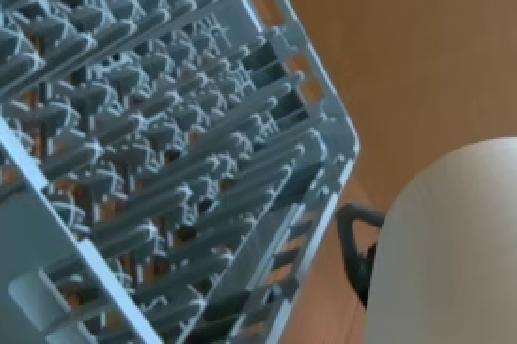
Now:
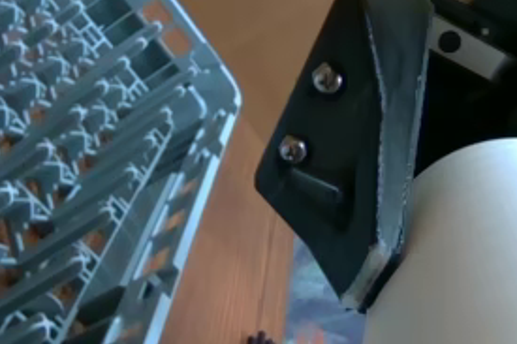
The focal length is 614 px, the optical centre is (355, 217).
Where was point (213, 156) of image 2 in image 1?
[333, 193]
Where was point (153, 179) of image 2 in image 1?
[275, 207]
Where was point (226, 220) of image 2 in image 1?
[327, 256]
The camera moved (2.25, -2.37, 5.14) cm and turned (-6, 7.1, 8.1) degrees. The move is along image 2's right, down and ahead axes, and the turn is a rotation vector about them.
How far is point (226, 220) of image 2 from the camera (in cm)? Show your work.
In image 1: (327, 256)
Lens distortion: small
With the camera's turn undone = (327, 256) rotated by (6, -7.1, -8.1) degrees = (252, 201)
Parallax in x = 252 - 226 = 26 px
Pixels from centre = 252 - 355 = -103 px
Depth = (focal length * move right - pixels from centre * move ahead) / parallax = (614 * 2.25 - (-103) * 5.14) / 26 = (1381.5 - (-529.42)) / 26 = 1910.92 / 26 = 73.5 cm
